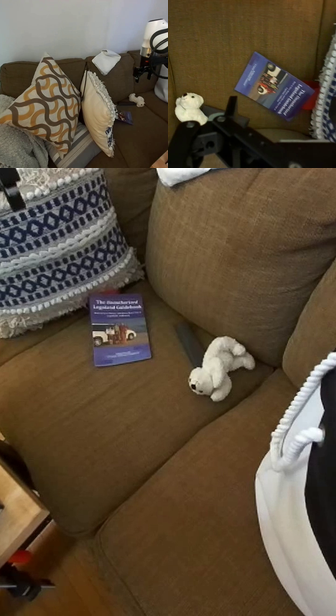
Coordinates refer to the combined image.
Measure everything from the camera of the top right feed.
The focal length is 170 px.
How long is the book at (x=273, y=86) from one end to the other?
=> About 22.9 centimetres.
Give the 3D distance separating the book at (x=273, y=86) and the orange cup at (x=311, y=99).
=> About 13.0 centimetres.
